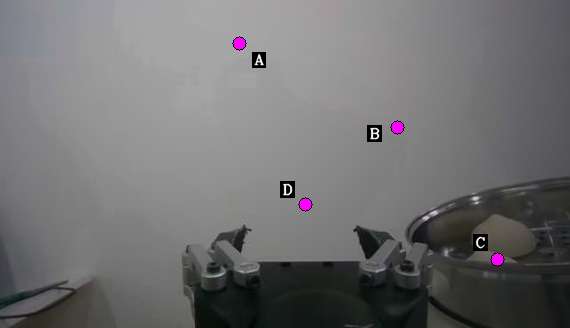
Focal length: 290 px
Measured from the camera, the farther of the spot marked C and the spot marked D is the spot marked D.
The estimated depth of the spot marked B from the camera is 63.7 cm.
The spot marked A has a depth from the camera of 63.2 cm.
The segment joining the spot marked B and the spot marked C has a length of 36.1 cm.
